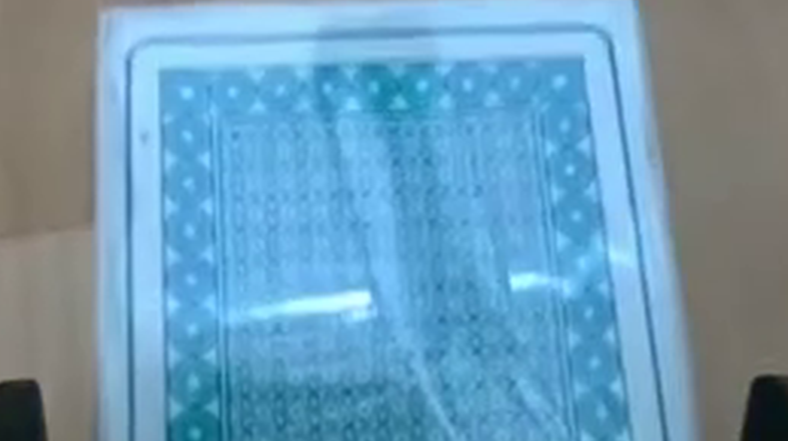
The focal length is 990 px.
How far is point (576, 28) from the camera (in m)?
0.138
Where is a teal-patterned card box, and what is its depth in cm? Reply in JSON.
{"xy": [384, 366], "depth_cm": 12.5}
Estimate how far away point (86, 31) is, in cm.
13.9
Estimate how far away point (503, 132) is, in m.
0.134
